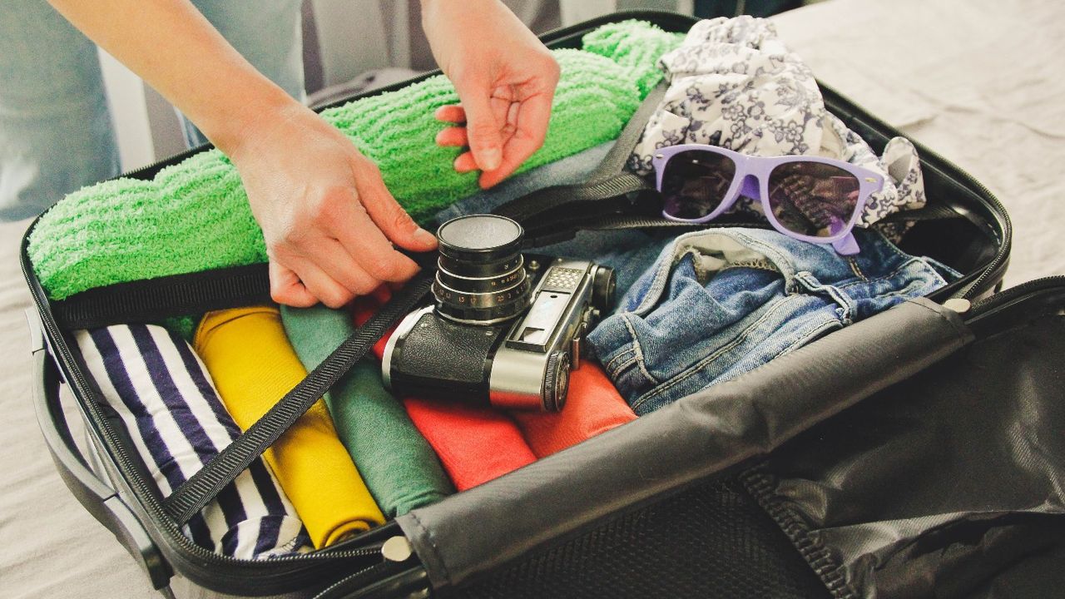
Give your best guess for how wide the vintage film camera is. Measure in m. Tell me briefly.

Maybe 0.144 m.

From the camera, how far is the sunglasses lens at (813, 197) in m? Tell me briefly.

Roughly 0.804 m from the viewpoint.

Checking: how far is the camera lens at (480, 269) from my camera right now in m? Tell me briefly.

0.674 m, roughly.

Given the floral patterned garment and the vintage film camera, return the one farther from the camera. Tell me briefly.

The floral patterned garment is more distant.

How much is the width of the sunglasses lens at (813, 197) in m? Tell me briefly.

That'd be about 0.050 m.

